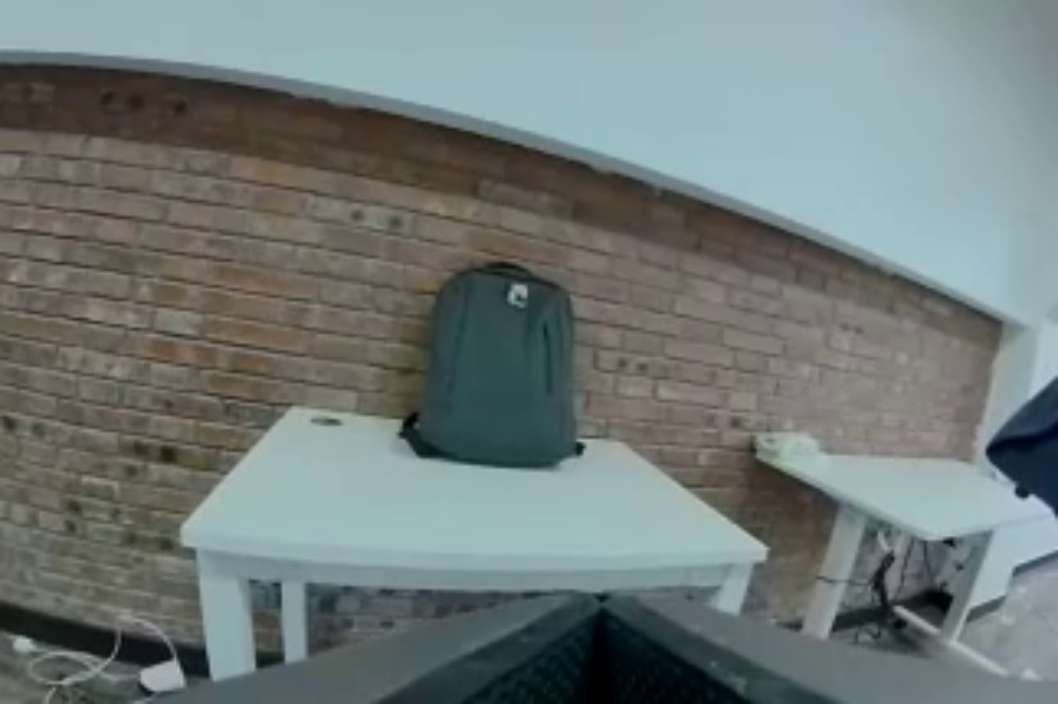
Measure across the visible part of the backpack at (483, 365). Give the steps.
True span ≈ 26.9 cm
Opposite edges: (430, 365), (571, 365)
Span in pixels = 571 - 430 = 141 px
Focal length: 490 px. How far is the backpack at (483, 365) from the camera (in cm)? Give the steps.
Distance = focal length * true span / span in pixels = 490 * 26.9 / 141 = 93.5 cm
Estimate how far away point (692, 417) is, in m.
1.337
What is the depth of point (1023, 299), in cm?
168.7
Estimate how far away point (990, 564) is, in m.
1.782
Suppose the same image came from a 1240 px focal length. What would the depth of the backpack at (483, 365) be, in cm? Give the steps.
Distance = focal length * true span / span in pixels = 1240 * 26.9 / 141 = 236.6 cm
